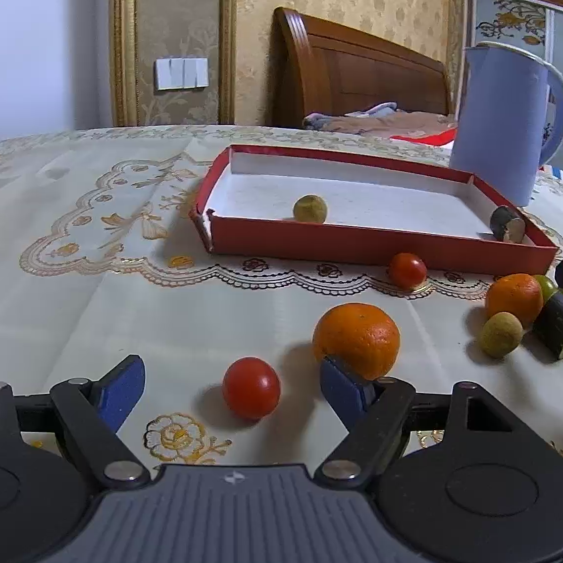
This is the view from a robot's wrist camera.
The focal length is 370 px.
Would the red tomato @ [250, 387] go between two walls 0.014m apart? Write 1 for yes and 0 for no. 0
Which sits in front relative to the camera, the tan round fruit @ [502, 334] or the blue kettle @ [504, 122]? The tan round fruit is the nearer one.
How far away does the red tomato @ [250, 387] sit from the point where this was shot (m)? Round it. 0.15m from the camera.
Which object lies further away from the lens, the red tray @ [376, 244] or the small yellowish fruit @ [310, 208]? I'd go with the small yellowish fruit.
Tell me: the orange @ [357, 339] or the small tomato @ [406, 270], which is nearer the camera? Should be the orange.
